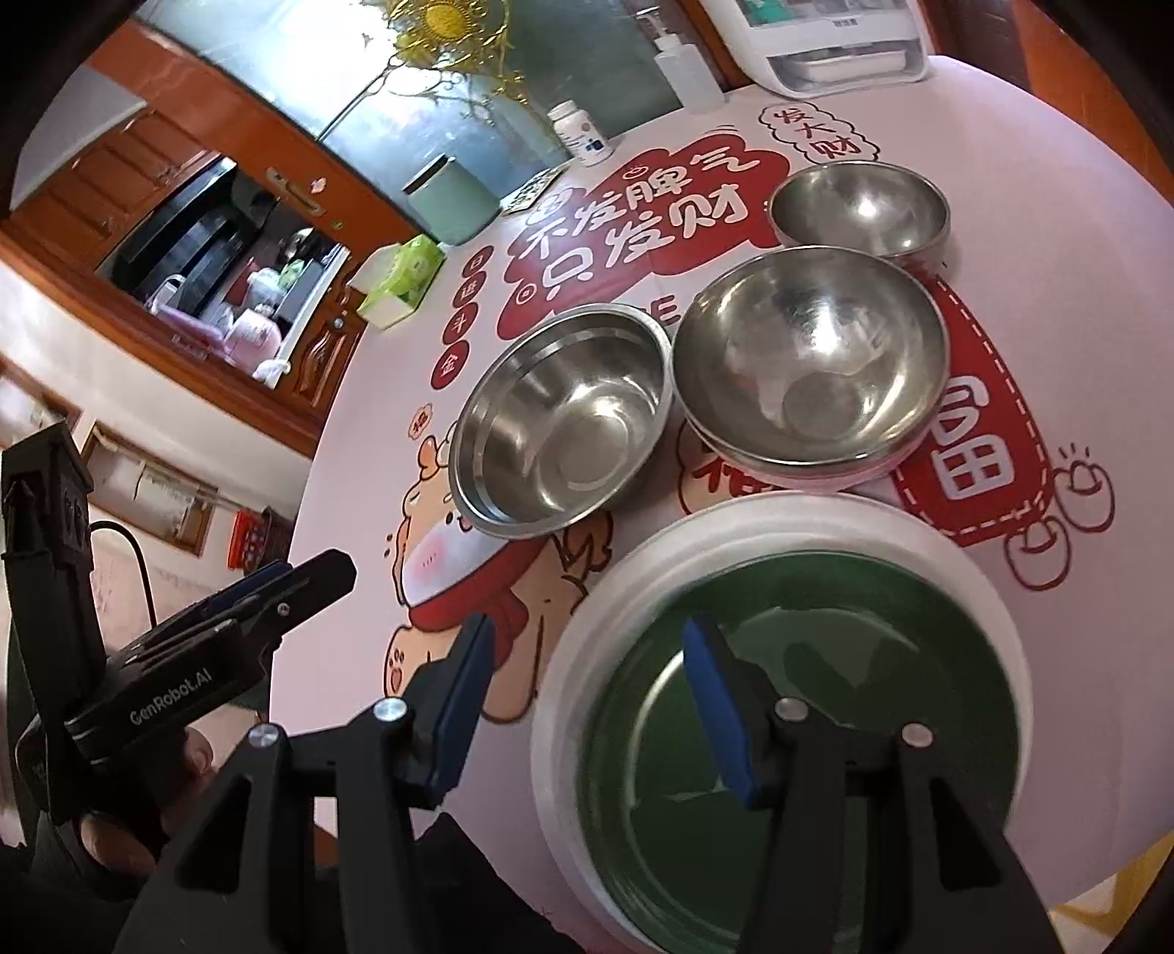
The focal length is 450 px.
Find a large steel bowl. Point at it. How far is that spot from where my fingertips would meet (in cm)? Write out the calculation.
Where the fingertips would meet: pixel (592, 629), depth ≈ 12.9 cm
Large steel bowl: pixel (564, 419), depth ≈ 29.7 cm
Ahead = object depth − fingertip depth = 29.7 − 12.9 = 16.8 cm
Right of the fingertips ≈ -1.8 cm
Down from the fingertips ≈ -9.4 cm
Straight-line distance = √(ahead² + right² + down²) = √(16.8² + (-1.8)² + (-9.4)²) = 19.3 cm
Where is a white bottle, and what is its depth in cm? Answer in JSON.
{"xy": [577, 130], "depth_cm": 44.0}
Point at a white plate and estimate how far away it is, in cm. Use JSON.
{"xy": [727, 534], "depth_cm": 19.3}
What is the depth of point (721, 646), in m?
0.101
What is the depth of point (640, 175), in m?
0.411
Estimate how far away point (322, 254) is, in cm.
152.6
